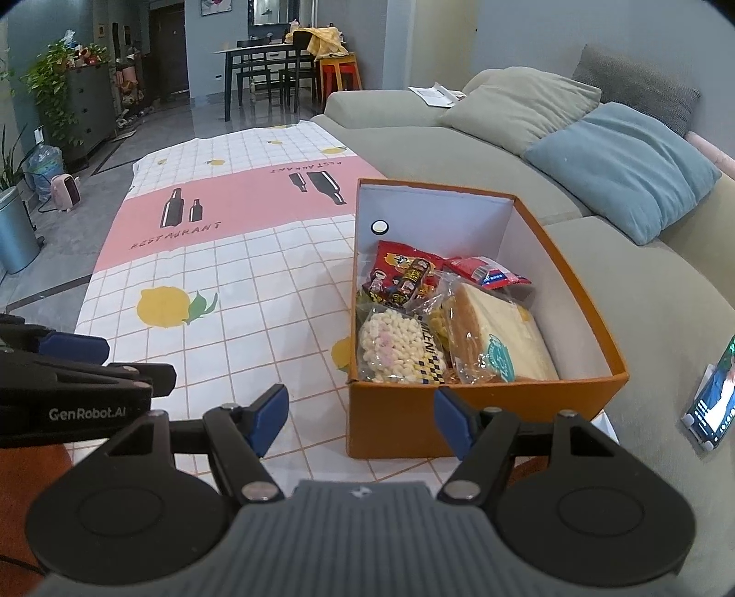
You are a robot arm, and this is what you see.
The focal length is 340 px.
As seen in the photo, which lies farther from the camera: the surface at (x=373, y=78) or the surface at (x=306, y=264)? Answer: the surface at (x=373, y=78)
What's the range from the camera to the surface at (x=374, y=28)? Answer: about 2038 millimeters
How far from the camera would you say the surface at (x=558, y=91) is? Answer: about 789 millimeters
